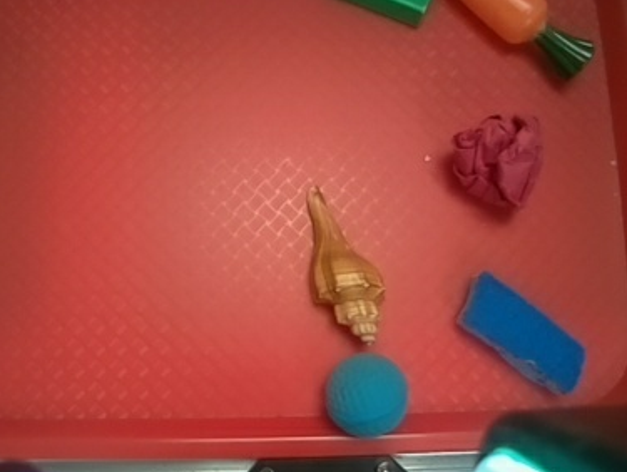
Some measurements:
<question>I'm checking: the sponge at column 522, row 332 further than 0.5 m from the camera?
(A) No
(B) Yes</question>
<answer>(A) No</answer>
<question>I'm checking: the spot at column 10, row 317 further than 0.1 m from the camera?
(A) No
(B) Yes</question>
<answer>(B) Yes</answer>
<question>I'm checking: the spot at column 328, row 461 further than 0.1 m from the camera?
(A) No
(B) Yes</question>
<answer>(B) Yes</answer>
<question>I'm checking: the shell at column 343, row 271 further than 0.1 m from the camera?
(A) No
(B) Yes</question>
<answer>(B) Yes</answer>
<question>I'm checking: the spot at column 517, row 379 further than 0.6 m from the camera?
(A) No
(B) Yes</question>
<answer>(A) No</answer>
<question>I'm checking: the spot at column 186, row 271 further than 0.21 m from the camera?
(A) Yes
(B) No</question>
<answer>(A) Yes</answer>
